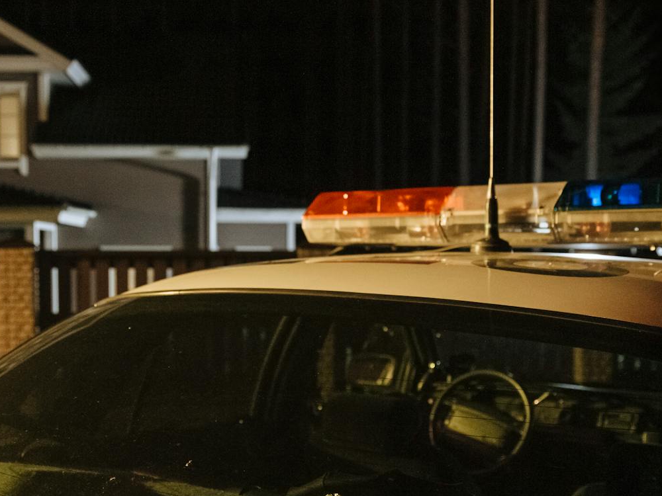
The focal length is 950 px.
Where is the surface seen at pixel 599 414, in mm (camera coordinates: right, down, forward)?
(1072, 671, 3812)

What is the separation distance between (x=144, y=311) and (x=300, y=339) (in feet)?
3.18

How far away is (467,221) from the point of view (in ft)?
7.92

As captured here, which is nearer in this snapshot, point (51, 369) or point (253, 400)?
point (51, 369)

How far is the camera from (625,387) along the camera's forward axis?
4.28 m

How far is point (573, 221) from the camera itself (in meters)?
2.23

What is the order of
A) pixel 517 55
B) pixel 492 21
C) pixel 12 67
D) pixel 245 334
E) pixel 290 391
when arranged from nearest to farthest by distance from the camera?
pixel 492 21
pixel 290 391
pixel 245 334
pixel 12 67
pixel 517 55

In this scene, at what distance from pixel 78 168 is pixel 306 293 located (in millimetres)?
16247

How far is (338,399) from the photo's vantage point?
270 centimetres

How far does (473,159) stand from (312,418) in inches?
1493

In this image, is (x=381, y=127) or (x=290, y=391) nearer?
(x=290, y=391)

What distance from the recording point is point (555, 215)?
2267 mm

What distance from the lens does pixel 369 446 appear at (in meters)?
2.54

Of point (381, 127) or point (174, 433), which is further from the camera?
point (381, 127)

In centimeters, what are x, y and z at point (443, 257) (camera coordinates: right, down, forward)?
(26, 2, 218)

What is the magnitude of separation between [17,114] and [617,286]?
17.2m

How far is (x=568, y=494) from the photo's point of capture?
2.89m

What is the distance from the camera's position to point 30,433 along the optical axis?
2.28 metres

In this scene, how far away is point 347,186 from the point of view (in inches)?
1757

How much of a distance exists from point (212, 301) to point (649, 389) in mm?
2755

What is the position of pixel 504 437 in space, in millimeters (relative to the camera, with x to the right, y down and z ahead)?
(607, 664, 3308)

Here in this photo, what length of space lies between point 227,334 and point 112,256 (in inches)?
55.5

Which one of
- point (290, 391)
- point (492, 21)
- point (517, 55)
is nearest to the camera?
point (492, 21)
